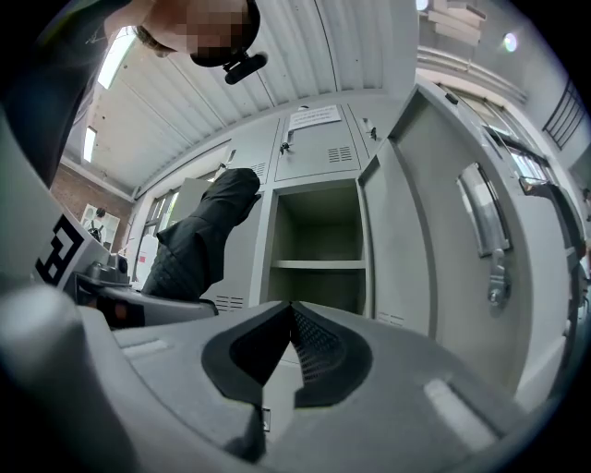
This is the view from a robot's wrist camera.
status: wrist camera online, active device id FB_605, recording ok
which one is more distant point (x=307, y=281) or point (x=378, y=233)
Probably point (x=307, y=281).
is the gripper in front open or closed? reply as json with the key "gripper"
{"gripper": "closed"}
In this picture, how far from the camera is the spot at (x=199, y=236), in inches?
Roughly 5.2 inches.
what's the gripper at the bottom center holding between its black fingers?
nothing
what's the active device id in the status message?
FB_605
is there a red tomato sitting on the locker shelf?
no, there's no tomato on the shelf.
